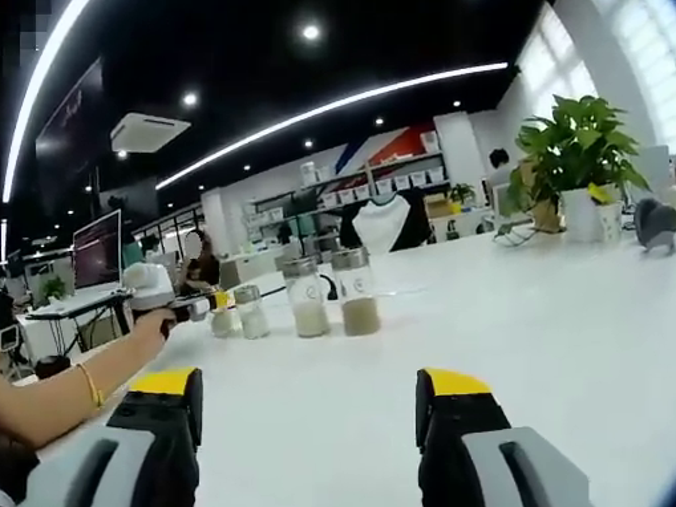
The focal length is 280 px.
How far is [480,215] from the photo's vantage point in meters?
2.606

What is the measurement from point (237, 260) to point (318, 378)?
136.42 inches

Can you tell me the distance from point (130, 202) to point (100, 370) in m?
1.932

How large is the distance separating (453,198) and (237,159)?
430.9 centimetres

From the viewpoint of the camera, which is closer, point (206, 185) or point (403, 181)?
point (403, 181)

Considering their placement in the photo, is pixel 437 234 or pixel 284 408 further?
pixel 437 234

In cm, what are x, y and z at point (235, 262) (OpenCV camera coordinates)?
(-133.1, 11.7, 350.1)

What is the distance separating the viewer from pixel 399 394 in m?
0.232

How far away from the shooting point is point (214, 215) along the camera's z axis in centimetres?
531.0

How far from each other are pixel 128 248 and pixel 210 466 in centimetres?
190.4

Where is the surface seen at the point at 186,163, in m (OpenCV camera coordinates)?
(-2.816, -1.695, 4.534)

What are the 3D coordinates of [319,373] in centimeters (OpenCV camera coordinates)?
(-1.9, 14.0, 30.5)

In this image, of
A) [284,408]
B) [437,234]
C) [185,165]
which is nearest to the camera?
[284,408]

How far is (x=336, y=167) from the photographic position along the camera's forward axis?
218.75 inches

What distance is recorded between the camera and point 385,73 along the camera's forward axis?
3435 millimetres

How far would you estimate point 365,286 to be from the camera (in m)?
0.391

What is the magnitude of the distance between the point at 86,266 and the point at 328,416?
968mm

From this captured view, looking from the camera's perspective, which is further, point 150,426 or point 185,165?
point 185,165

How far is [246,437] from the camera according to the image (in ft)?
0.655

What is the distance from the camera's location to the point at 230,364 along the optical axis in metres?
0.366

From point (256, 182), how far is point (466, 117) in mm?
4441

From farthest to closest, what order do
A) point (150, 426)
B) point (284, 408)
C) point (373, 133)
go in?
point (373, 133), point (284, 408), point (150, 426)

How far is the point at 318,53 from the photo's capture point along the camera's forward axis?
105.09 inches
